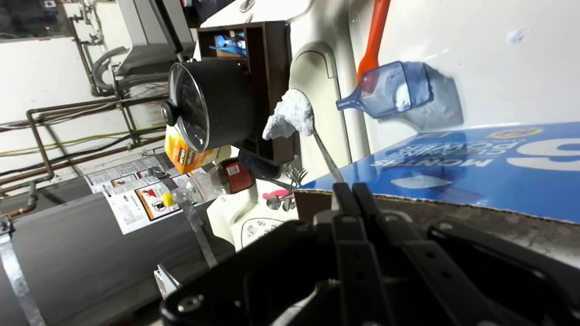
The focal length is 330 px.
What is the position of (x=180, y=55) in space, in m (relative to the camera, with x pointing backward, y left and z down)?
(-0.678, 0.229, -0.225)

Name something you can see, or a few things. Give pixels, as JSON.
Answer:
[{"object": "metal spoon", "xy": [324, 151]}]

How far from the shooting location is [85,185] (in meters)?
1.603

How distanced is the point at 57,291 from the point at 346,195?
1216mm

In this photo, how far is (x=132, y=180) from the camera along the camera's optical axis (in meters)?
1.278

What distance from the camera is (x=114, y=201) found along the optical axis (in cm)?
117.1

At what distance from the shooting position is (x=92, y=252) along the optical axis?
1.084m

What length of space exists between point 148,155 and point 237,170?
1.365 m

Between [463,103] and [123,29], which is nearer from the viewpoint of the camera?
[463,103]

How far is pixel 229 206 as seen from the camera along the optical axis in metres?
1.040

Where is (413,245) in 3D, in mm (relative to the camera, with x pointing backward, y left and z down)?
(-103, -37, 25)

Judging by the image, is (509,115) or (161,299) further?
(161,299)

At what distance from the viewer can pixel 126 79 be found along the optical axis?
6.334 feet

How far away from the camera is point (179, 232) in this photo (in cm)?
122.1

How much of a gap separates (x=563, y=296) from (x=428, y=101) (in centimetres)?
40.8

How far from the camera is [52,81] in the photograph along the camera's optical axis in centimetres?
176.3

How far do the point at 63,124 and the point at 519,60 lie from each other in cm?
207.4
